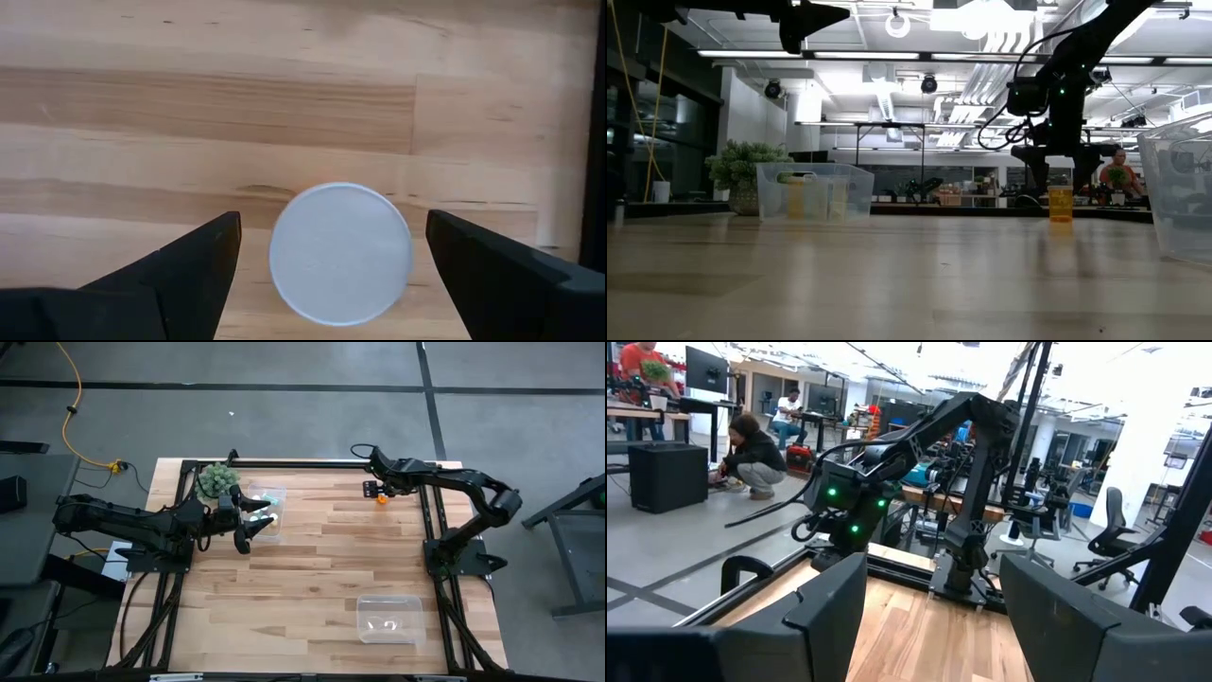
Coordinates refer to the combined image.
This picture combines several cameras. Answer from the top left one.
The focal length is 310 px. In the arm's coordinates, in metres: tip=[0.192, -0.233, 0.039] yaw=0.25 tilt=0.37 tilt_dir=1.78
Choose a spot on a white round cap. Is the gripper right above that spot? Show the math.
White round cap: pixel (341, 254)
Going straight down, the gripper lands at: (338, 220)
Offset right in the image ≈ -0.001 m
Offset up in the image ≈ -0.007 m
Image right, in the arm's axes = (cos(yaw), sin(yaw)) = (cos(0.25), sin(0.25)) = (0.969, 0.247)
Image up, in the arm's axes = (-sin(yaw), cos(yaw)) = (-0.247, 0.969)
Move = offset right × image right + offset up × image up = -0.001 × (0.969, 0.247) + (-0.007) × (-0.247, 0.969) = (0.001, -0.007) m
Goal = tip + move = (0.192, -0.233) + (0.001, -0.007) = (0.193, -0.240) m
Distance to move = √(0.001² + (-0.007)²) = 0.007 m
Lined up (within 0.02 m)? 0.007 < 0.02, so yes
